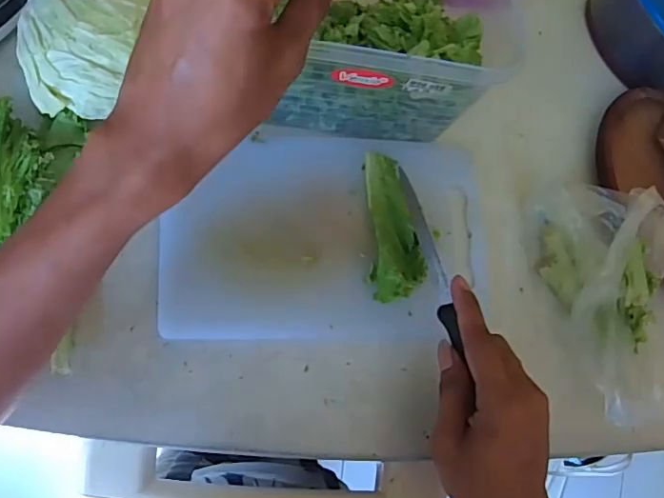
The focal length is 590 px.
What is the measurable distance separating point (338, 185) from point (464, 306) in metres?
0.126

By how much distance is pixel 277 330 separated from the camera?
39.7cm

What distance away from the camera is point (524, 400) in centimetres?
32.7

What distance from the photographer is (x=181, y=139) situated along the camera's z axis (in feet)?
0.765

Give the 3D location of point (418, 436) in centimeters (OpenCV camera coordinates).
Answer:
(6.7, 13.3, 40.9)

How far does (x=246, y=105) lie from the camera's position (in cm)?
23.7

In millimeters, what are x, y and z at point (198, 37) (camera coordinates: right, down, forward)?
(-49, -84, 216)

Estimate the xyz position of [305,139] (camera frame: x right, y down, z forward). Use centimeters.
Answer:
(-1.8, -8.0, 42.6)

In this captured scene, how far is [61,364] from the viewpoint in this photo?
353mm

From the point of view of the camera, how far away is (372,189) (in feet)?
1.398

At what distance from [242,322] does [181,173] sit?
0.565 feet

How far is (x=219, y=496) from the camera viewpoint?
39.6 centimetres

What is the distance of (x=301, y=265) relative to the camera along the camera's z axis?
40.5 centimetres

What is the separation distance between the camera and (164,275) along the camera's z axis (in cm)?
38.5
